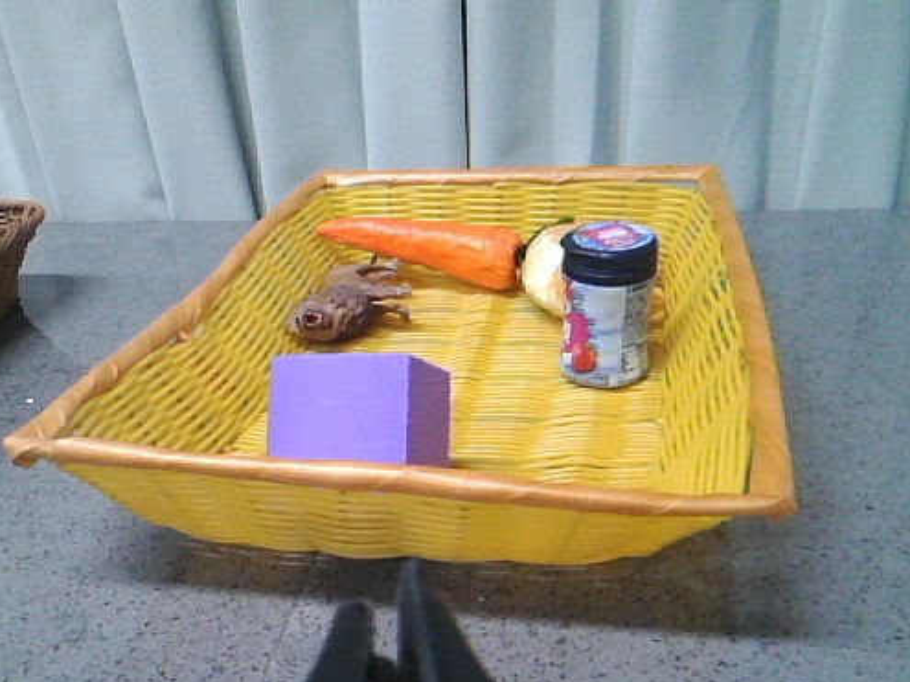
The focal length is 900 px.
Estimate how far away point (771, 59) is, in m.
0.694
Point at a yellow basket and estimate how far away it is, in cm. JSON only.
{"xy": [401, 482], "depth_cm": 31.6}
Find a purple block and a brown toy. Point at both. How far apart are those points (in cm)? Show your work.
Purple block: at (355, 410), depth ≈ 34.7 cm
Brown toy: at (342, 306), depth ≈ 54.8 cm
Difference across the image ≈ 6.7 cm
Depth difference = 54.8 − 34.7 = 20.1 cm
Total distance = √(difference across the image² + depth difference²) = √(6.7² + 20.1²) = 21.2 cm
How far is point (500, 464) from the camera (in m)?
0.438
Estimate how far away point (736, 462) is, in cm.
33.4
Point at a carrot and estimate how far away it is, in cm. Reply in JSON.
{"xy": [423, 250], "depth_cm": 60.2}
